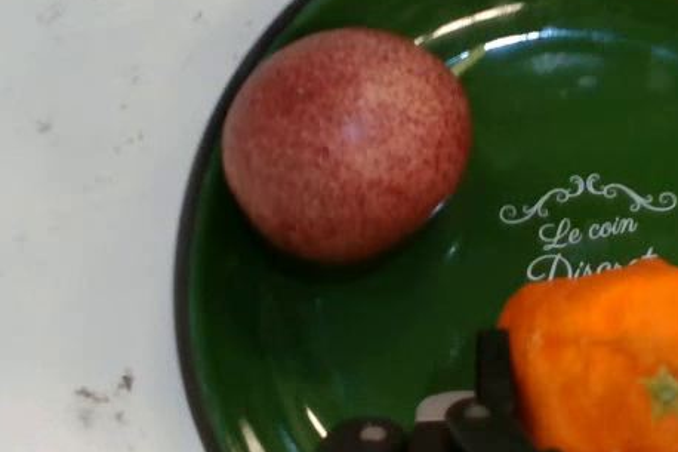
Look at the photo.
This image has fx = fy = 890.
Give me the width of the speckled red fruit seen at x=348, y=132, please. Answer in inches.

It's about 2.5 in across.

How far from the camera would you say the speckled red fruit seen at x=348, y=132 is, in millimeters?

Somewhere near 219 mm.

